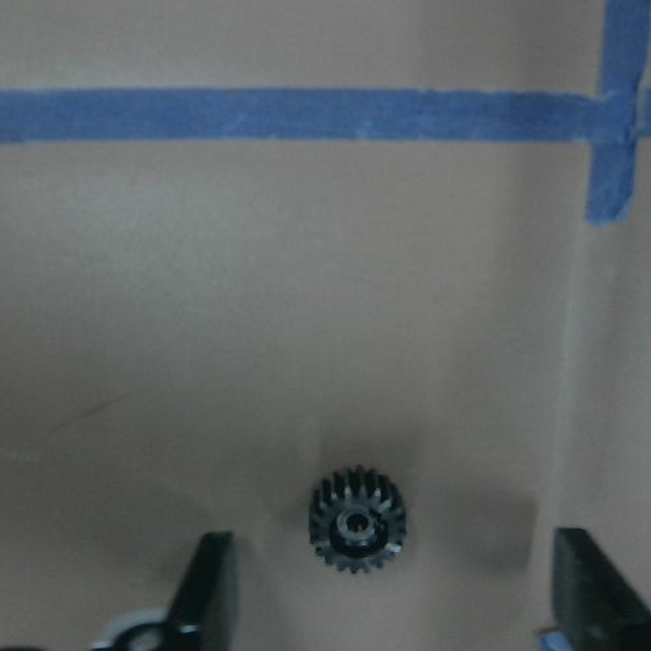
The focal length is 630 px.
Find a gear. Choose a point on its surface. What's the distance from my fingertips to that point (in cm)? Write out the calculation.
Where the fingertips would meet: pixel (391, 553), depth ≈ 16.0 cm
Gear: pixel (356, 509), depth ≈ 14.4 cm
Ahead = object depth - fingertip depth = 14.4 - 16.0 = -1.6 cm
Right of the fingertips ≈ -0.9 cm
Down from the fingertips ≈ -1.6 cm
Distance = √(ahead² + right² + down²) = √((-1.6)² + (-0.9)² + (-1.6)²) = 2.4 cm
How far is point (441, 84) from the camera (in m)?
0.127
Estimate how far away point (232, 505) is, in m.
0.148
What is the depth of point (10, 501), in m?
0.145
